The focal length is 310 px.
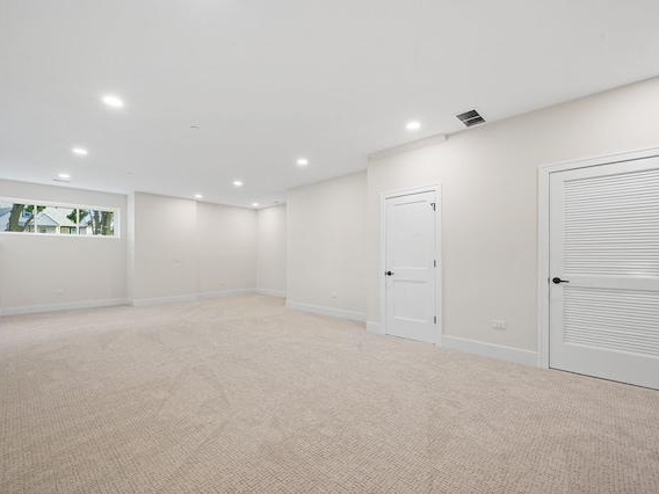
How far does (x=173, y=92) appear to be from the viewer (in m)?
3.12

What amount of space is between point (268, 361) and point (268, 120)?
2903 mm

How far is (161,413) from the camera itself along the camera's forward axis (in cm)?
248

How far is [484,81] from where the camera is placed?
2961 mm

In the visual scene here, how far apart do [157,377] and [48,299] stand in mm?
5832

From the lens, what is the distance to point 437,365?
353cm

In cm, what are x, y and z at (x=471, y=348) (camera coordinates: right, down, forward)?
(182, 130, 396)

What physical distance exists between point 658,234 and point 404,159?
291 centimetres

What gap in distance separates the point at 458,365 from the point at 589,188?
7.68 feet

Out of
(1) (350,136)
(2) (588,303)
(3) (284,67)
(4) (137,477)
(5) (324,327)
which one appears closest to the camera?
(4) (137,477)

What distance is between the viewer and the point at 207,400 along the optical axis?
8.86 ft

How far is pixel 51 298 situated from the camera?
6971 mm

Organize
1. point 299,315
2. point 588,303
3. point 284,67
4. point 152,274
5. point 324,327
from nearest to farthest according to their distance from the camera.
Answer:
point 284,67 < point 588,303 < point 324,327 < point 299,315 < point 152,274

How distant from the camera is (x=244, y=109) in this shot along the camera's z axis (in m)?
3.50

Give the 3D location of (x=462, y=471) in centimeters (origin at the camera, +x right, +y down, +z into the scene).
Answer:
(78, 131, 181)

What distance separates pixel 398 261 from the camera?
4.78m

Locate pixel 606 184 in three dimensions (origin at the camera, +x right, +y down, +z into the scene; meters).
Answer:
(2.81, -0.63, 3.16)

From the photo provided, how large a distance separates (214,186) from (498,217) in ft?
19.4

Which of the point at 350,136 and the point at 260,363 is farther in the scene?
the point at 350,136

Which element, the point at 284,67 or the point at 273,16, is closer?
the point at 273,16

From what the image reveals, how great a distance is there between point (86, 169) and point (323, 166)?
174 inches

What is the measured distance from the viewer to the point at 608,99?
10.2 ft

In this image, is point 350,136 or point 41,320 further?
point 41,320
